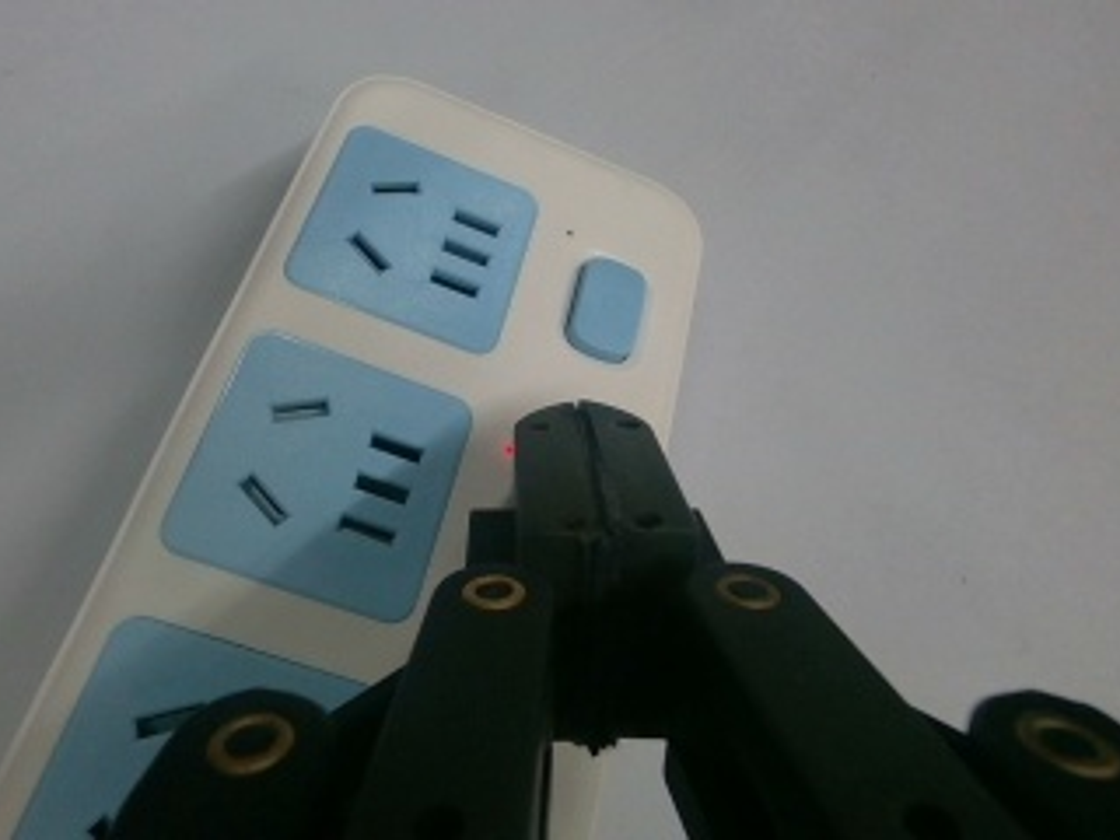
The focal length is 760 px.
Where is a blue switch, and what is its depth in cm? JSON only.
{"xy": [607, 309], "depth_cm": 12.6}
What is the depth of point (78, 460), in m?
0.125
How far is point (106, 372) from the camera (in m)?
0.131
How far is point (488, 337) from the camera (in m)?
0.119
